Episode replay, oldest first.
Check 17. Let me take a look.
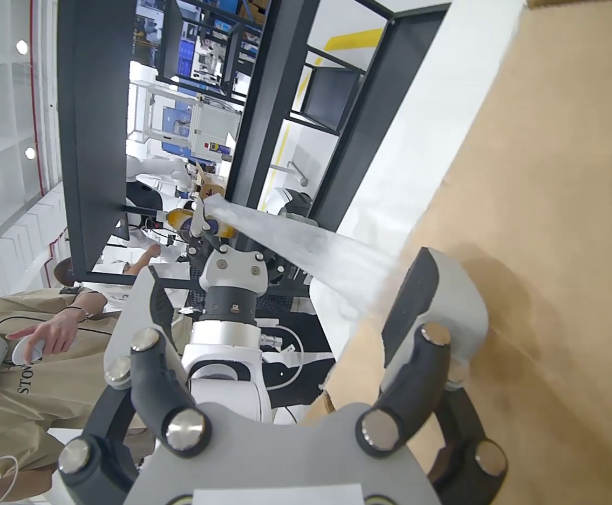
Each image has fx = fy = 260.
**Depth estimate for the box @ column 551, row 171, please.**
approx. 8.4 centimetres

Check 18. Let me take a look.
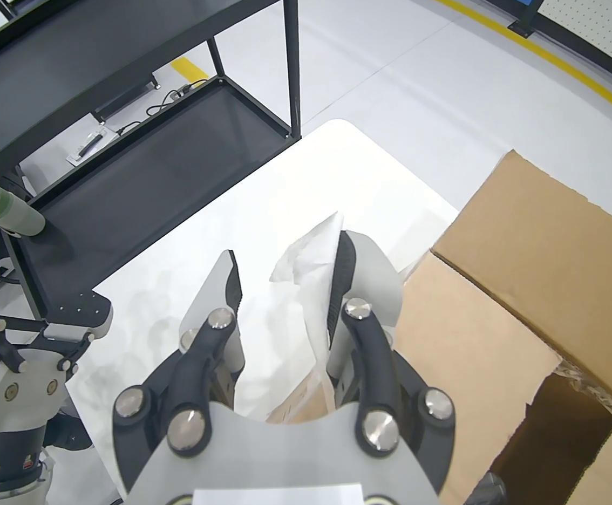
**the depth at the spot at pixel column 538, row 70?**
approx. 135.8 centimetres

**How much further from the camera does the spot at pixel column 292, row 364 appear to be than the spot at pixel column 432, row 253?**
approx. 12.2 centimetres

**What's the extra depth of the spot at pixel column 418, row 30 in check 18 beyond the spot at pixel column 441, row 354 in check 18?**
approx. 127.0 centimetres

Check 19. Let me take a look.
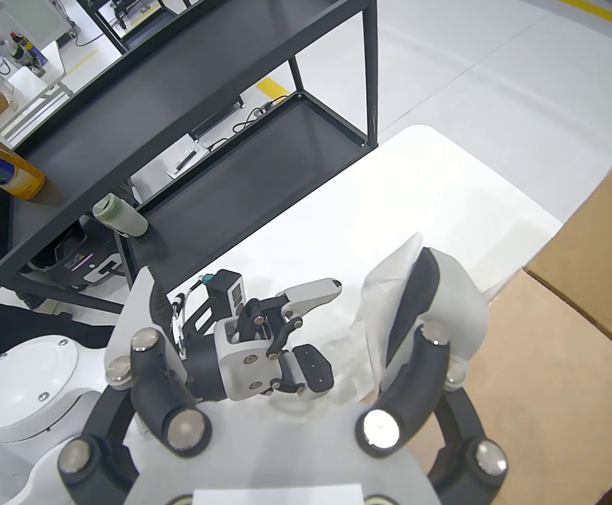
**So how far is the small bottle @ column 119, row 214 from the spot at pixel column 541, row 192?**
approx. 138.8 centimetres

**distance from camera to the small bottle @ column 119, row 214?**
approx. 66.4 centimetres

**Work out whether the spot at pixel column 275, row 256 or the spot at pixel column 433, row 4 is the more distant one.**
the spot at pixel column 433, row 4

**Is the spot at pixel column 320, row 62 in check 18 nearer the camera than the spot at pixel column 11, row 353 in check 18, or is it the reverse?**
the spot at pixel column 11, row 353 in check 18

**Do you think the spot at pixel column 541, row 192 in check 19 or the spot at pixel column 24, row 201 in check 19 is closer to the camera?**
the spot at pixel column 24, row 201 in check 19

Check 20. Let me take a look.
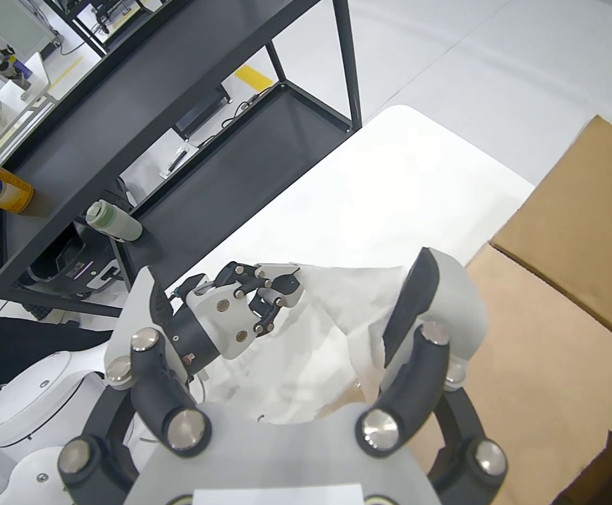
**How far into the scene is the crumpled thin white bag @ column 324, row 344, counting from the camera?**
approx. 34.0 centimetres

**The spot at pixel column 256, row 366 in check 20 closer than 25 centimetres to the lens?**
no

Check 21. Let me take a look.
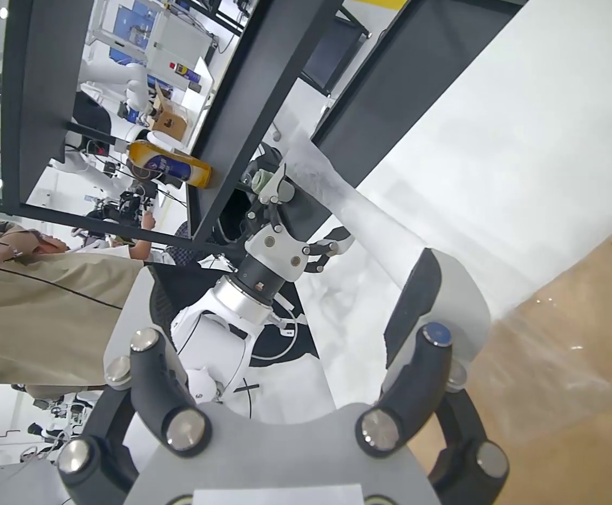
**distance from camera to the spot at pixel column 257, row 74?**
approx. 50.9 centimetres

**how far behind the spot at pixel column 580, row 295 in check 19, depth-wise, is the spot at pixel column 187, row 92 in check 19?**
approx. 25.1 centimetres

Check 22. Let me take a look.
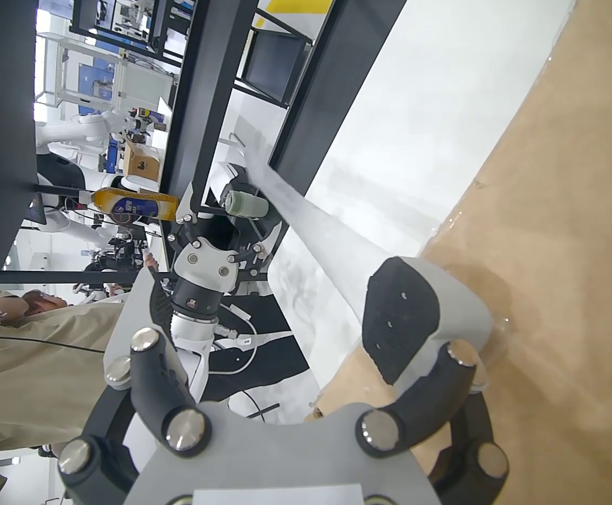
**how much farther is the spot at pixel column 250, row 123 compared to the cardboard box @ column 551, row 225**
approx. 171.7 centimetres

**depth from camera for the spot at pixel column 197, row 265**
approx. 30.2 centimetres

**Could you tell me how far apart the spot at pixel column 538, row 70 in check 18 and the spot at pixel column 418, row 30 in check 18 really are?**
approx. 72.5 centimetres

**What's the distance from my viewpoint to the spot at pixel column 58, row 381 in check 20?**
approx. 17.8 centimetres

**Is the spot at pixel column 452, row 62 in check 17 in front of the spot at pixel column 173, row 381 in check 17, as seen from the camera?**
no

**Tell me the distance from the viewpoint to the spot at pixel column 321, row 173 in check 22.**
approx. 41.5 centimetres

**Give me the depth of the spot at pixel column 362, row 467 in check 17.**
approx. 5.7 centimetres

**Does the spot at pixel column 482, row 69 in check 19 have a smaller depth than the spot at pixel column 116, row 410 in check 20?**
no

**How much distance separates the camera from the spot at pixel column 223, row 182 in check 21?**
approx. 49.2 centimetres

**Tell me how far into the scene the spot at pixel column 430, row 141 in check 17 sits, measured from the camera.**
approx. 32.2 centimetres

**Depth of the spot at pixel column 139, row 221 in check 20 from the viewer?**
approx. 78.0 centimetres

